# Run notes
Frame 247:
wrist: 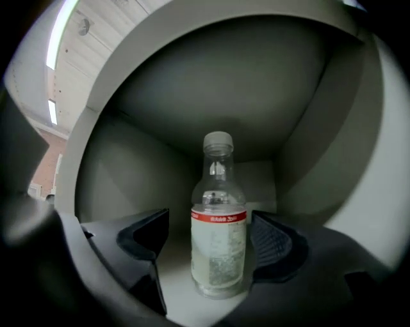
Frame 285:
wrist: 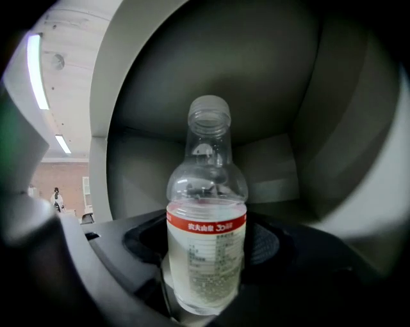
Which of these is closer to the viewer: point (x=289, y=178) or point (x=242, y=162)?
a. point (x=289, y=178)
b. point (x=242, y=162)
a
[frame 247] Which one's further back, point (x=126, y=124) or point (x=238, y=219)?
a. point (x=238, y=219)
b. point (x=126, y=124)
b
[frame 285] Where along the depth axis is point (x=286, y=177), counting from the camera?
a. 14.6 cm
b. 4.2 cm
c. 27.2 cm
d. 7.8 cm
c
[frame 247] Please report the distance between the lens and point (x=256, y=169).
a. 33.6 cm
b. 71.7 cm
a
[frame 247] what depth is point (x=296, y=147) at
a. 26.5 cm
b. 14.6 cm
b
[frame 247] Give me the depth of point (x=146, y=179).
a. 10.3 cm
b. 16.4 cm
b
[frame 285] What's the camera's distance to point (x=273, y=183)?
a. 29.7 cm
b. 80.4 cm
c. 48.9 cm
a
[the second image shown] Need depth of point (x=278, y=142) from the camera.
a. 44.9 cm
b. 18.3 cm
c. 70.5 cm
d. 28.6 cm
d
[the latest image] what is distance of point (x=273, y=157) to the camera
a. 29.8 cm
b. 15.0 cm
a
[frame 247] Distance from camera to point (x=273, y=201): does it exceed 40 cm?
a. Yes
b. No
b
